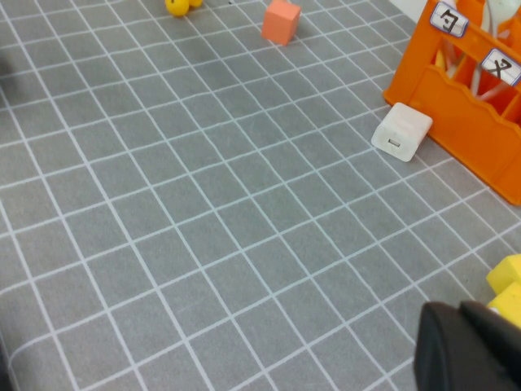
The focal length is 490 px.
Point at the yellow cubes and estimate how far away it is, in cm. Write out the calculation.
Location: (508, 277)
Endpoints: (501, 261), (511, 283)
Size in the image = √((511 − 501)² + (283 − 261)²) = 24 px
Physical size ≈ 2.0 cm
Distance = focal length × physical size ÷ size in the image = 490 × 2.0 ÷ 24 = 40.8 cm
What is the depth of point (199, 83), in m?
0.560
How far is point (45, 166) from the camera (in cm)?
45.4
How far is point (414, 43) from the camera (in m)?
0.538
